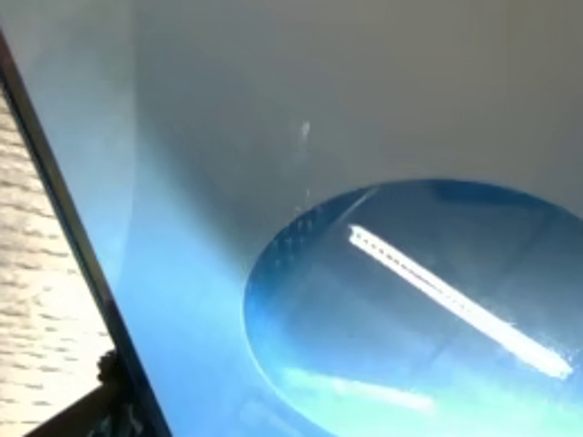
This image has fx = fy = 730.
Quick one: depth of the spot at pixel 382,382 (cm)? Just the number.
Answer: 7.7
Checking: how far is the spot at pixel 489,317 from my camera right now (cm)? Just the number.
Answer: 6.9
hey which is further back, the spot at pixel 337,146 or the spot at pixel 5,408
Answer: spot at pixel 5,408
